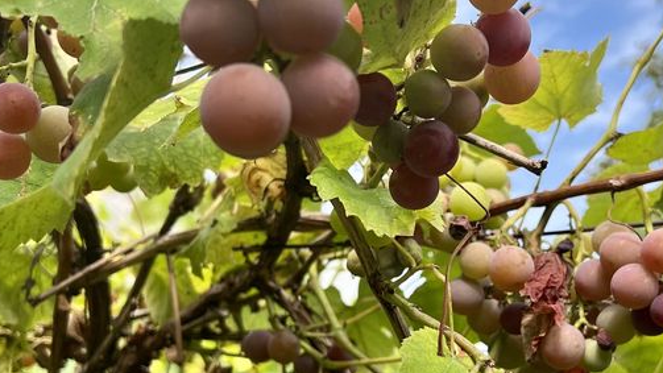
From this photo, how wide is the pink grape at (245,111)?
Answer:
About 2 cm
What's the depth to the pink grape at (245,111)?
Answer:
About 27 cm
